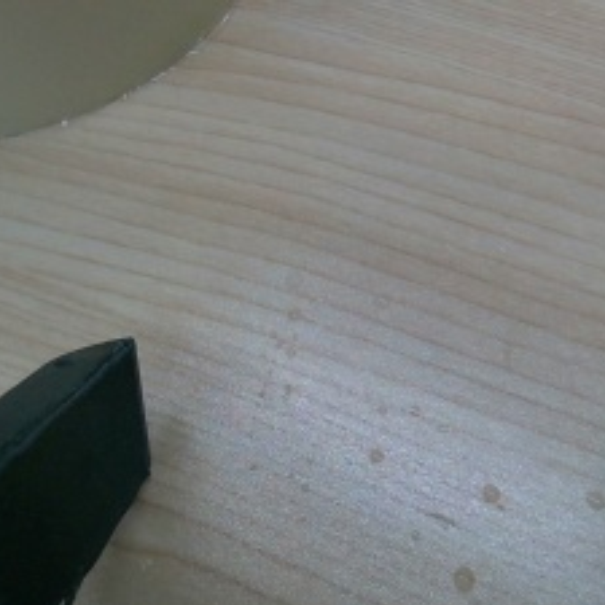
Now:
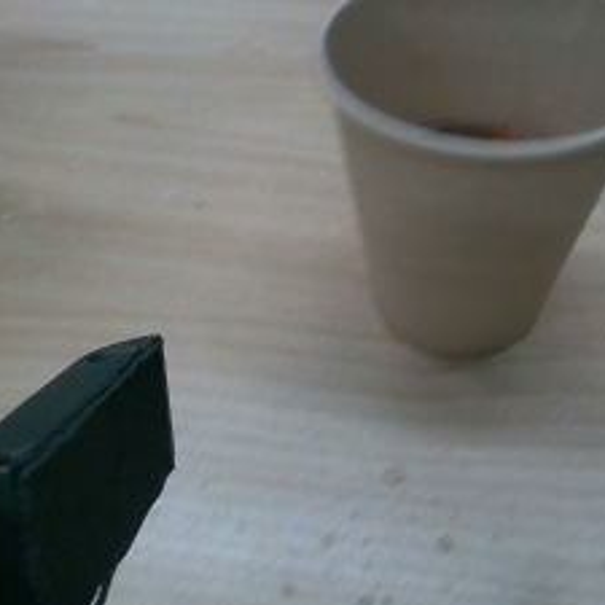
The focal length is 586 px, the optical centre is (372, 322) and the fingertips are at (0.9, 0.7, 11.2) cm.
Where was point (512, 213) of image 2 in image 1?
out of view
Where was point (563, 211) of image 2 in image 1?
out of view
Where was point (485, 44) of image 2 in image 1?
out of view
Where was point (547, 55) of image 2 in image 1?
out of view
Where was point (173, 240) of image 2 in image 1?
[504, 6]
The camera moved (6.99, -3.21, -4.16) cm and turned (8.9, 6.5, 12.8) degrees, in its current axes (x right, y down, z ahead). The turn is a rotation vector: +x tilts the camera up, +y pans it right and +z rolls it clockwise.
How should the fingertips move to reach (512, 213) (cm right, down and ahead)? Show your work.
In image 1: out of view, so can't triangulate
Depth ≈ 11.8 cm
Right of the camera = (x − centre x) × depth ÷ focal length = (512 − 372) × 11.8 ÷ 586 = 2.8 cm
Down from the camera = (y − centre y) × depth ÷ focal length = (213 − 322) × 11.8 ÷ 586 = -2.2 cm
Offset = (right, down, depth) − fingertips = (2.8, -2.2, 11.8) − (0.9, 0.7, 11.2) = (1.9, -2.9, 0.6) cm
Between the fingers? no
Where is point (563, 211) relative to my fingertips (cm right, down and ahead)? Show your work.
In image 1: out of view, so can't triangulate
Depth ≈ 12.3 cm
Right of the camera = (x − centre x) × depth ÷ focal length = (563 − 372) × 12.3 ÷ 586 = 4.0 cm
Down from the camera = (y − centre y) × depth ÷ focal length = (211 − 322) × 12.3 ÷ 586 = -2.3 cm
Offset = (right, down, depth) − fingertips = (4.0, -2.3, 12.3) − (0.9, 0.7, 11.2) = (3.1, -3.0, 1.1) cm
Between the fingers? no
